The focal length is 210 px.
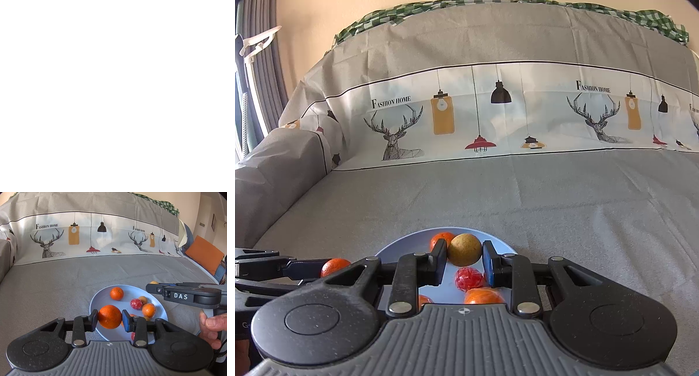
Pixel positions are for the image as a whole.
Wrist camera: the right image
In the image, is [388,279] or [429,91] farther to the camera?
[429,91]

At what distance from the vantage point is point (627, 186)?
348mm

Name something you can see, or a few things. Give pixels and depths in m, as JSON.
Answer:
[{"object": "brown fruit", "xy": [464, 253], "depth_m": 0.130}, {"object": "plate", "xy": [397, 249], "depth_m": 0.273}]

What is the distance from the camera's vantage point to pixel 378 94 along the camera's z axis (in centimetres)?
58.3

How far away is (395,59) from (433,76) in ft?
0.46

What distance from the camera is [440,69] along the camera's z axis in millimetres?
546

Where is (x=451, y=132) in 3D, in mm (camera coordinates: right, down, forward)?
(-37, -173, 603)

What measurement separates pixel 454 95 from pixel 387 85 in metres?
0.21

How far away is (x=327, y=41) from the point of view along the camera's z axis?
2.051 feet

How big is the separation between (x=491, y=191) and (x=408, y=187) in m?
0.17

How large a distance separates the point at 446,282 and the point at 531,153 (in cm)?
37.9

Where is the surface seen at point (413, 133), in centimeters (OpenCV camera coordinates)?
(-15.0, -17.8, 61.5)

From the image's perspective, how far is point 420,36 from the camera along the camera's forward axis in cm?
51.4

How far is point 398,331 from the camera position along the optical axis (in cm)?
4.5

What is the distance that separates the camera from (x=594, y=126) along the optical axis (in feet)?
1.81

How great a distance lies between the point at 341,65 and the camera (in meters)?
0.55

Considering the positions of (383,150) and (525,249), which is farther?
(383,150)
